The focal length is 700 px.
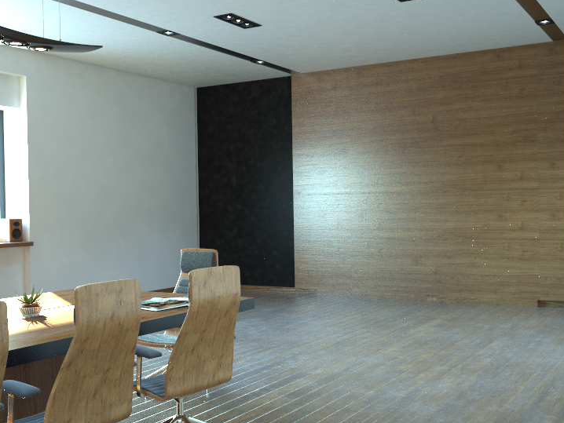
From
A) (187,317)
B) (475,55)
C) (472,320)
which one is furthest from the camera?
(475,55)

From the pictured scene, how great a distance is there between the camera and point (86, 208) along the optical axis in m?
10.7

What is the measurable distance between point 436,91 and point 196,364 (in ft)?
24.5

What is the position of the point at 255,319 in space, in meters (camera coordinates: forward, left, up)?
(9.19, 0.34, -1.42)

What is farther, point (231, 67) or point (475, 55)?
point (231, 67)

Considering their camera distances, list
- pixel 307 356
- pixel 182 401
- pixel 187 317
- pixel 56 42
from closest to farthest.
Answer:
pixel 187 317 < pixel 182 401 < pixel 56 42 < pixel 307 356

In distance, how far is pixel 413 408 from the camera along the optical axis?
4.95m

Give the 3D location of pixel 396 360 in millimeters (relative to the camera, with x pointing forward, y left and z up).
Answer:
(6509, -1078, -1406)

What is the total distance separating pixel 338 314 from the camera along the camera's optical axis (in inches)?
371

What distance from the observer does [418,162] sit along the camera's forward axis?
34.7ft

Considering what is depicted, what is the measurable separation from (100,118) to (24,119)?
1364 millimetres

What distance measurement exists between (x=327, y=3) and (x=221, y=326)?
4735 mm

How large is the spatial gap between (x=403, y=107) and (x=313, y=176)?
1904 mm

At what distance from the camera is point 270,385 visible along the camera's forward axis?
570cm

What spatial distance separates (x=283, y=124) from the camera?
12.0 m

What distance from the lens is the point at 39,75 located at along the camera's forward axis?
32.8 ft

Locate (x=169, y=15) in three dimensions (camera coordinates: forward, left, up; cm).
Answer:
(813, 130, 227)

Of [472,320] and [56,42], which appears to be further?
[472,320]

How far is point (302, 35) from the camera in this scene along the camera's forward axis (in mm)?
9132

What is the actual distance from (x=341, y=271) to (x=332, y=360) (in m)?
4.77

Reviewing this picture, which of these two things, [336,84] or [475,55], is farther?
[336,84]

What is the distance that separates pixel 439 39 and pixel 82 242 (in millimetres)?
5979

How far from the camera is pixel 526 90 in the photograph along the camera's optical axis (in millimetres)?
9739
